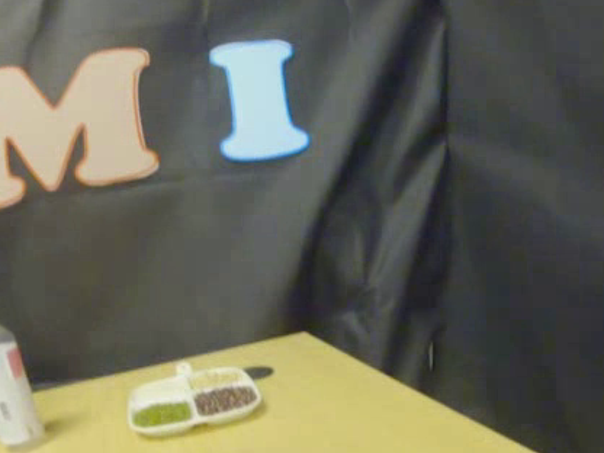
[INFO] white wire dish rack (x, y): White wire dish rack not found
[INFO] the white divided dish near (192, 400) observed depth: 501 mm
